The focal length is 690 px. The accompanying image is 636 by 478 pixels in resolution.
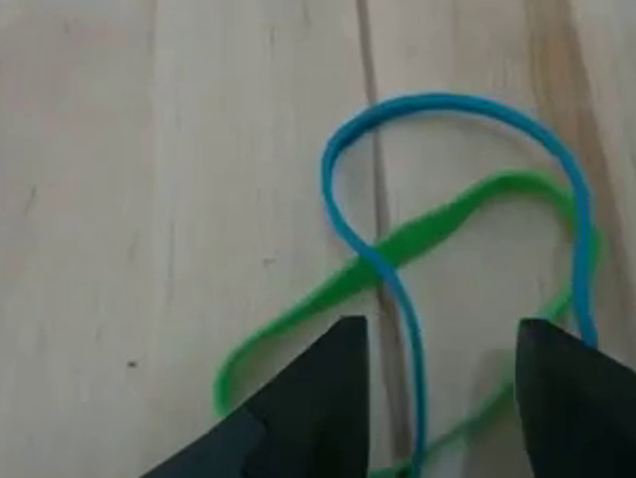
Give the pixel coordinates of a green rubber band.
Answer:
[421, 244]

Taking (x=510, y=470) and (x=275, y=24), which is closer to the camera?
(x=510, y=470)

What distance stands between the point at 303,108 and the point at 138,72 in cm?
3.4

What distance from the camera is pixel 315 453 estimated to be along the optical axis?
6.5cm

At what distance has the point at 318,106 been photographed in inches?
5.35

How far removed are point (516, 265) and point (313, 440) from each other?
0.069 meters

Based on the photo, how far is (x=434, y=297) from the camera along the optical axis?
0.122 meters

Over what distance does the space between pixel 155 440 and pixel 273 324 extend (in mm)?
27

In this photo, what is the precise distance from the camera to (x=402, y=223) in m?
0.127

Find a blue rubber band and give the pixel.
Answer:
(440, 127)

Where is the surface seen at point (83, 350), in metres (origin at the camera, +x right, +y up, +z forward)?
(-0.040, -0.019, 0.122)

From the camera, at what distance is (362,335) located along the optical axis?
0.326 feet

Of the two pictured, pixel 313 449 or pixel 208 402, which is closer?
pixel 313 449

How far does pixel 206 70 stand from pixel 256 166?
0.024m

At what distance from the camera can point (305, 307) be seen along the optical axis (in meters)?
0.122

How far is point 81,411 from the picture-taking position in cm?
11.8

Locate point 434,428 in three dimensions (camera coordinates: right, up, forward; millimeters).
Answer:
(20, -32, 114)

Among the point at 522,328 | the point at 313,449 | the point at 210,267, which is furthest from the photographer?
the point at 210,267

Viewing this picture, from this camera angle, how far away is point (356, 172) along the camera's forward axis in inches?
5.14
